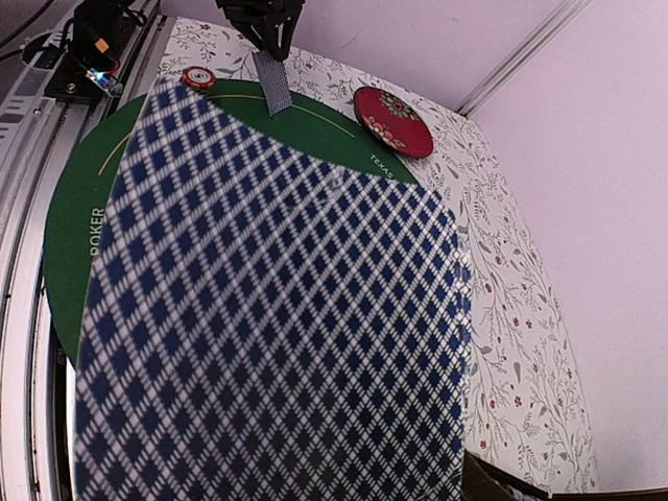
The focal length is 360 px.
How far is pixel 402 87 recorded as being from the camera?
0.737 meters

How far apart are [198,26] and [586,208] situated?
0.744 m

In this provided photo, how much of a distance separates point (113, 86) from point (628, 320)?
2.712 feet

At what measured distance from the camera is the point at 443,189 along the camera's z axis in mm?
548

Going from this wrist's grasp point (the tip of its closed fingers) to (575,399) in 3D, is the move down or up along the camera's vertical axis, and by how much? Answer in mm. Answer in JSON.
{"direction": "down", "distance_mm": 212}

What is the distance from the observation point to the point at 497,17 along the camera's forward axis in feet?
1.916

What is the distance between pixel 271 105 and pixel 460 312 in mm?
421

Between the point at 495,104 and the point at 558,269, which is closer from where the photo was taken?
the point at 558,269

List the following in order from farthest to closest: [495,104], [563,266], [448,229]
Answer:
1. [495,104]
2. [563,266]
3. [448,229]

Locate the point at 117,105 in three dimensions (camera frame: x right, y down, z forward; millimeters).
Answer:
(-245, -159, 323)

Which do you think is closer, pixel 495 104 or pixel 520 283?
pixel 520 283

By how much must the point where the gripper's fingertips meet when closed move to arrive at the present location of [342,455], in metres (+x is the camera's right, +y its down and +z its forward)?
(0.000, -0.021, -0.046)

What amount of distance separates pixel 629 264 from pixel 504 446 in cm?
38.7

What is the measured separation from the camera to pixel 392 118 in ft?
1.853

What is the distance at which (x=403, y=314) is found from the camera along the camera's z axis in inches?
2.41

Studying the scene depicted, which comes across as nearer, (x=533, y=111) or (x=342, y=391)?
(x=342, y=391)

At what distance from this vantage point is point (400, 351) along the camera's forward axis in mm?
59

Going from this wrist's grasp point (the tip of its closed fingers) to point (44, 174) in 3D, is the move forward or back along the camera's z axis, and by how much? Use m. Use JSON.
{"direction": "forward", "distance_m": 0.152}

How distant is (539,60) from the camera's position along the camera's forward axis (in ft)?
2.077

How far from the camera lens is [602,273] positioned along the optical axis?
1.689ft

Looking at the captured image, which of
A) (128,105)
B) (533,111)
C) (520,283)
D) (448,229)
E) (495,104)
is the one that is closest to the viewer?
(448,229)

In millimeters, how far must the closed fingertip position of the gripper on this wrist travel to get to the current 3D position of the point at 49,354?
237

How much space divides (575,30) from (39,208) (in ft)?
3.084

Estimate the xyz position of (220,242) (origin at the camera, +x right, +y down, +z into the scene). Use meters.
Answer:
(-0.017, -0.001, 0.050)

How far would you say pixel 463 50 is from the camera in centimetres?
66.0

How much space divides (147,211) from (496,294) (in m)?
0.526

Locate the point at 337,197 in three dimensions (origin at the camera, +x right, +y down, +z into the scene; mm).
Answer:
(0, -9, 64)
